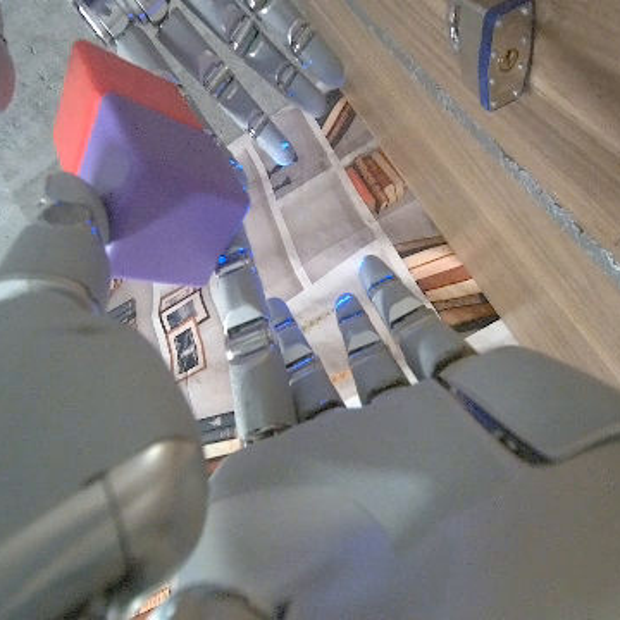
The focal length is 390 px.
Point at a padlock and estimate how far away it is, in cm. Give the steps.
Pixel: (498, 47)
Endpoints: (457, 55), (531, 55)
Size in pixels = 531 - 457 = 74 px
Real size ≈ 4.4 cm
Depth = focal length × real size / size in pixels = 390 × 4.4 / 74 = 23.2 cm
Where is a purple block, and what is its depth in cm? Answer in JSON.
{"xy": [171, 179], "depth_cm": 11.4}
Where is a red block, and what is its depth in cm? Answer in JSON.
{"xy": [100, 95], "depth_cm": 12.2}
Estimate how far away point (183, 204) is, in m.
0.119
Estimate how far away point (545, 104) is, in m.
0.234
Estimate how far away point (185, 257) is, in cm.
13.3
